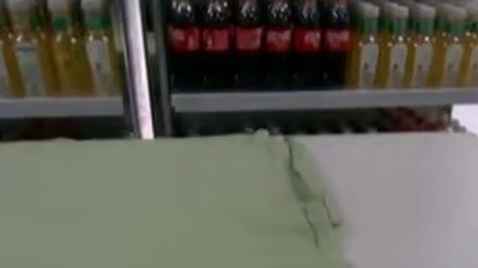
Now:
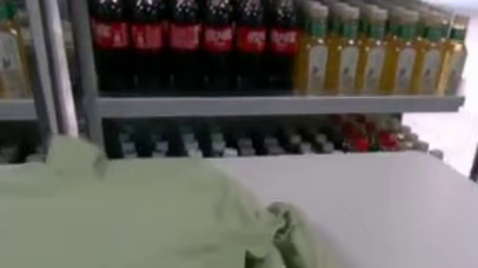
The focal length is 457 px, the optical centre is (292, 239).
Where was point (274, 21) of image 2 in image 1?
[329, 22]
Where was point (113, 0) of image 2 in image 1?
[188, 9]
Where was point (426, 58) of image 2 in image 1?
[474, 52]
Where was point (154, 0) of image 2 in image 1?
[222, 7]
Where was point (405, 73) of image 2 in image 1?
[453, 68]
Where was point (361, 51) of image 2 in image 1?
[409, 48]
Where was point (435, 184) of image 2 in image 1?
[471, 157]
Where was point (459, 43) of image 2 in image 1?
out of view
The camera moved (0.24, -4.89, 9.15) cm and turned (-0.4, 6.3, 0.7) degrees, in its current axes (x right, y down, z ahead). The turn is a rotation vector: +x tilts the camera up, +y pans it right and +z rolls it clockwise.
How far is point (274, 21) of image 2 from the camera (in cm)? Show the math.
Same point in image 1: (329, 22)
Lens distortion: small
Corrected for the turn = (329, 22) rotated by (0.4, -6.3, -0.7) degrees = (276, 19)
Shift in x = 276 - 274 = 2 px, too small to triangulate
Depth by eye ≈ 97.9 cm
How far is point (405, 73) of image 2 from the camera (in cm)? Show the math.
Same point in image 1: (453, 68)
Lens distortion: small
Corrected for the turn = (453, 68) rotated by (0.4, -6.3, -0.7) degrees = (397, 68)
Shift in x = 397 - 405 = -8 px, too small to triangulate
Depth by eye ≈ 112.1 cm
